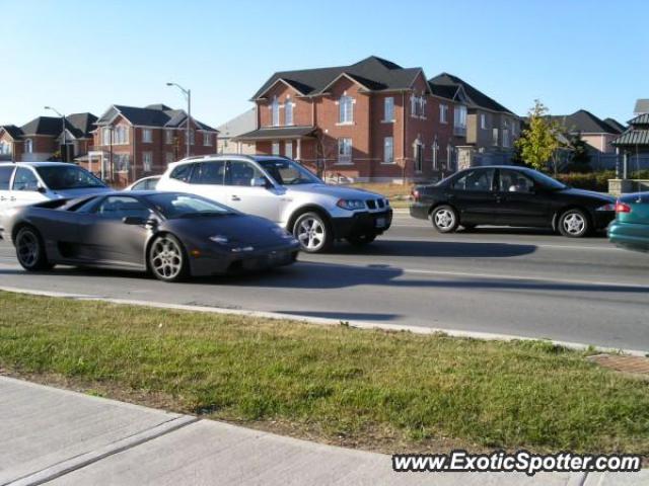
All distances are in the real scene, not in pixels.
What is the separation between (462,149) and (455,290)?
2727cm

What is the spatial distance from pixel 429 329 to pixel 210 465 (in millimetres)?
3588

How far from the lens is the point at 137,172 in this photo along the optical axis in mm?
79312

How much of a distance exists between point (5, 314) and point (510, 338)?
16.6 ft

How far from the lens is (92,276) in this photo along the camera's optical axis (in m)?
11.4

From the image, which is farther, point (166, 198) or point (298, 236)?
point (298, 236)

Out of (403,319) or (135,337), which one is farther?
(403,319)

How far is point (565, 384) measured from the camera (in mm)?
5043

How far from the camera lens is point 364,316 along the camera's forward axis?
8.05m

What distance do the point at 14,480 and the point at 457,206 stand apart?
1412 cm

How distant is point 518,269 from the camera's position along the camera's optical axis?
37.8 feet

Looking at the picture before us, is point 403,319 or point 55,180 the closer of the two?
point 403,319

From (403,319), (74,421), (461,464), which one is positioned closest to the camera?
(461,464)

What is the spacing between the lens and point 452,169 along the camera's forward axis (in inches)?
2468

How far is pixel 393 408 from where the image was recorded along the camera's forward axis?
4.64 m

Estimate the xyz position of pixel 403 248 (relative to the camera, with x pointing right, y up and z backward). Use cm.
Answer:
(151, -11, -1438)

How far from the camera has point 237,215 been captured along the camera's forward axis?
36.9ft

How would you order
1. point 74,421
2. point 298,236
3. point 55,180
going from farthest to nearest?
point 55,180 → point 298,236 → point 74,421

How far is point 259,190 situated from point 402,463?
1030 centimetres

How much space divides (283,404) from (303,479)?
3.36 ft

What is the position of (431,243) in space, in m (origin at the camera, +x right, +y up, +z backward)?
(2.16, -0.01, -15.08)

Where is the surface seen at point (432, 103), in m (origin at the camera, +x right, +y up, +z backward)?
(8.53, 11.01, -58.94)

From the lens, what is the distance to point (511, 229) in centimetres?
1805
